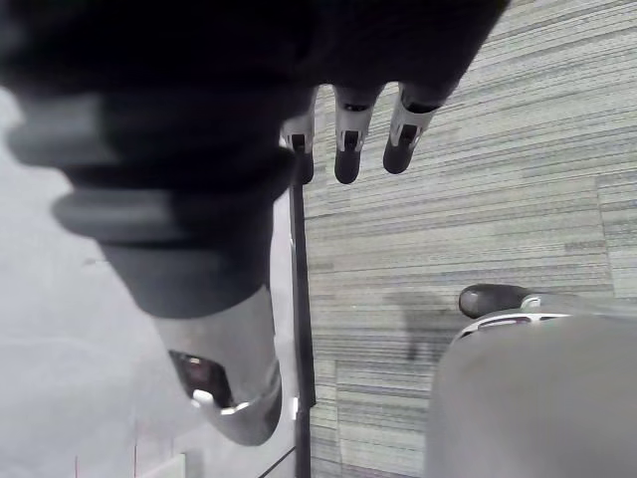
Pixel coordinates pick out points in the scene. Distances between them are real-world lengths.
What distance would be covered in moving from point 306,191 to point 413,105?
0.686 m

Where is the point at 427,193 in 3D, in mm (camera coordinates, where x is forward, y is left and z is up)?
(641, -253, 121)

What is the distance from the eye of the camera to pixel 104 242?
2.10 inches

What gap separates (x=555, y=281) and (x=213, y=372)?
0.641m

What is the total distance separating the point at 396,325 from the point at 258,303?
616mm

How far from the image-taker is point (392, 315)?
641 millimetres

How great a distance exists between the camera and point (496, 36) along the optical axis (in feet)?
2.038

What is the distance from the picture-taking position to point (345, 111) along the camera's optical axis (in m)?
0.127

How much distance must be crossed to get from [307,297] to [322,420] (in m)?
0.280

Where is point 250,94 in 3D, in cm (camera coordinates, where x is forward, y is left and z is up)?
(4.5, 0.9, 2.3)

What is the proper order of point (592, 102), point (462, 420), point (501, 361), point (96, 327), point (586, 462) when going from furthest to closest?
point (592, 102) → point (96, 327) → point (501, 361) → point (462, 420) → point (586, 462)

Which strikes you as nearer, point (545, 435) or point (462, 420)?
point (545, 435)

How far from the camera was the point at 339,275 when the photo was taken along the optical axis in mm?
709

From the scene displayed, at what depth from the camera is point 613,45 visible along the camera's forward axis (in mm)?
526

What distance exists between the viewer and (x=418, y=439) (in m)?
0.586

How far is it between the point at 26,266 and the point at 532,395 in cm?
39.9

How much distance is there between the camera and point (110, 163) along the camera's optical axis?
0.044 meters

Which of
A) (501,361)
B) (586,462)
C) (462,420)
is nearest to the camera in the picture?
(586,462)

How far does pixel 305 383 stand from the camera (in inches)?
27.56

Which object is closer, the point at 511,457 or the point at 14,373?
the point at 511,457

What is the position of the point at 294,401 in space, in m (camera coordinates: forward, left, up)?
(0.670, 0.034, -0.340)

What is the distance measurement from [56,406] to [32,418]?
2.0 centimetres

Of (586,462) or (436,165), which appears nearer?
(586,462)
